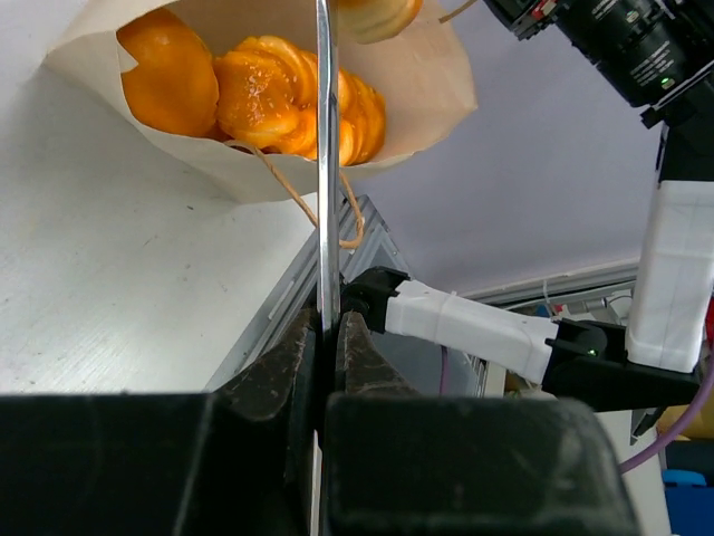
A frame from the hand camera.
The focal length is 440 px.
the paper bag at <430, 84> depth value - 40.9 cm
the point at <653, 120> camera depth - 34.7 cm
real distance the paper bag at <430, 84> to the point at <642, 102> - 17.6 cm
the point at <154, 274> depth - 47.1 cm
